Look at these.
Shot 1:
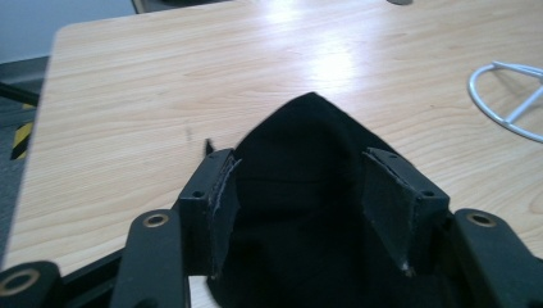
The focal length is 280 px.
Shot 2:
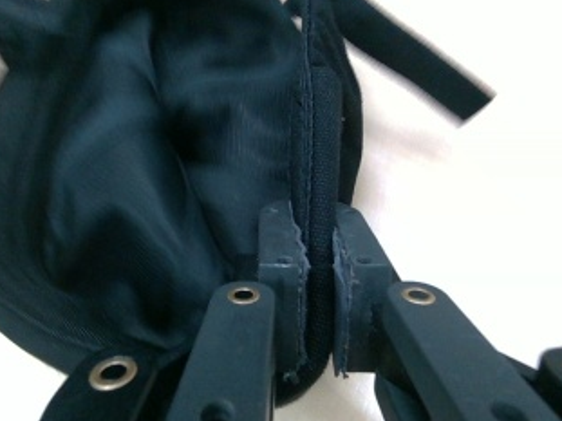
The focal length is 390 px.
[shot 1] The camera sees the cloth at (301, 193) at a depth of 233 mm.
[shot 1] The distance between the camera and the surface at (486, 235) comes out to 60 mm.
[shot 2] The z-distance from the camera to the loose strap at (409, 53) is 140 mm.
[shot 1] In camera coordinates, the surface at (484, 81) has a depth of 344 mm.
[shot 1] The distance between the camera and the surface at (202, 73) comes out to 343 mm.
